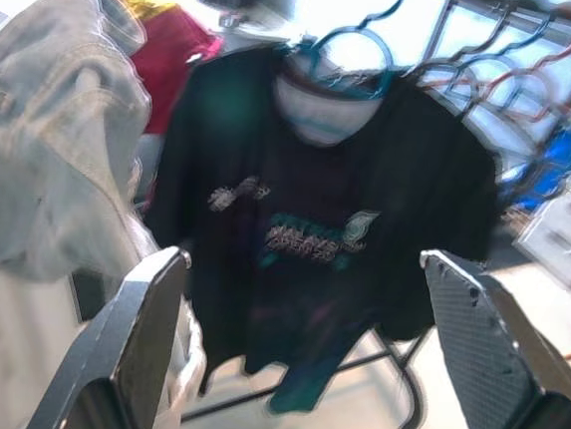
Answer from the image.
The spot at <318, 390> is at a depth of 0.801 m.
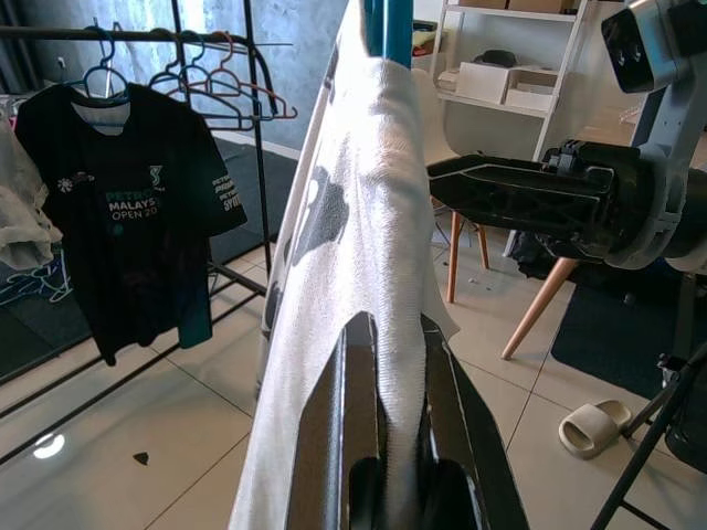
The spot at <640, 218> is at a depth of 0.210 m.
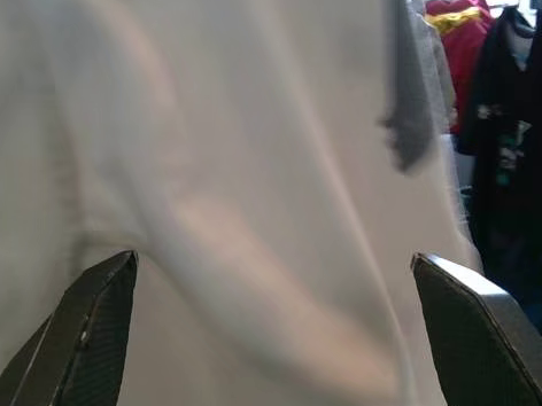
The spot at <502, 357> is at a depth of 0.079 m.
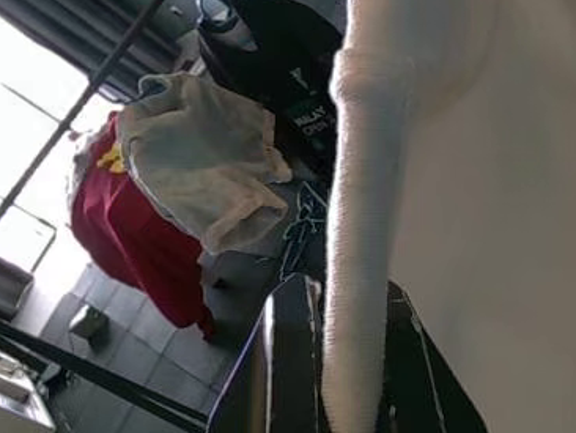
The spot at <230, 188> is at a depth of 0.962 m.
